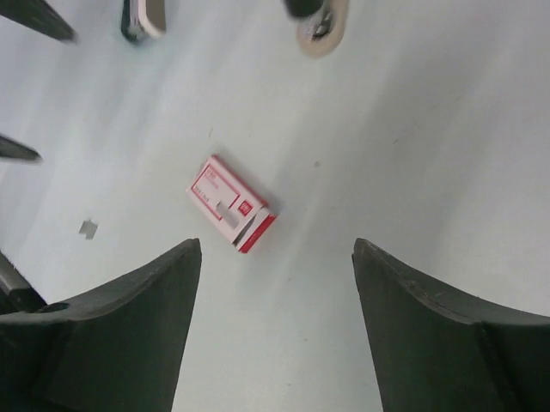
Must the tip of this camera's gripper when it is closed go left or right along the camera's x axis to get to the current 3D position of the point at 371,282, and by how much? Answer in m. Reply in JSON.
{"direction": "right", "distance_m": 0.036}

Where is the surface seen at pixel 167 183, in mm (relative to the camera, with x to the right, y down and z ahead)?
(-100, -19, 305)

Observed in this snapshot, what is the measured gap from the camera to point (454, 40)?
0.217 metres

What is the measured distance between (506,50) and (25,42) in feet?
1.857

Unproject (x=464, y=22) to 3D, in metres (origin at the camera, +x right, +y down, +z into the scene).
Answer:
(0.122, -0.118, 0.216)

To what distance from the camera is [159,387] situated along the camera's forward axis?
0.098 m

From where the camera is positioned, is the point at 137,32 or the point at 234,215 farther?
the point at 137,32

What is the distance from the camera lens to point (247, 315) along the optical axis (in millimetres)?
249

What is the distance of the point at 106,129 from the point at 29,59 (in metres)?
0.211

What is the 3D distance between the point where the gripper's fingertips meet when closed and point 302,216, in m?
0.096

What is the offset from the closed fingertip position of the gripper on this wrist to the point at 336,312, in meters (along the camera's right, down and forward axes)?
(0.041, 0.056, 0.072)

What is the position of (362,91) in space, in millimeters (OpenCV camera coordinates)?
(61, -80, 239)

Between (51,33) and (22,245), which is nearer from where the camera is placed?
(51,33)

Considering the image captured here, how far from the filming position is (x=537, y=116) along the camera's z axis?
19.0 cm

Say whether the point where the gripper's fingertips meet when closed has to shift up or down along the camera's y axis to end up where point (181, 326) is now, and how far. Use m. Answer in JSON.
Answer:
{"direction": "down", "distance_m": 0.028}

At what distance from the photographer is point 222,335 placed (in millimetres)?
255

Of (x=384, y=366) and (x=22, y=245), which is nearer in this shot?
(x=384, y=366)

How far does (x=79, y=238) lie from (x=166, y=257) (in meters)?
0.285

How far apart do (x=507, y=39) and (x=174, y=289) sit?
0.237 meters

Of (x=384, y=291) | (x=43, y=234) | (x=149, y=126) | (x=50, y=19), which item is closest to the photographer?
(x=384, y=291)

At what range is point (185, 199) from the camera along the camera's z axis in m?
0.293

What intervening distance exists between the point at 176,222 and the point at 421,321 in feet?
0.807

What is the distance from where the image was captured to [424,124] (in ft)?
0.711

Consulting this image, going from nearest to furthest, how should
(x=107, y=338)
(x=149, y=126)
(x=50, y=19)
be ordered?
(x=107, y=338)
(x=50, y=19)
(x=149, y=126)

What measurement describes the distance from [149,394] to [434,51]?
0.807 ft

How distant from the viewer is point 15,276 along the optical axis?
38.3 cm

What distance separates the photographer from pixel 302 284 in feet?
0.770
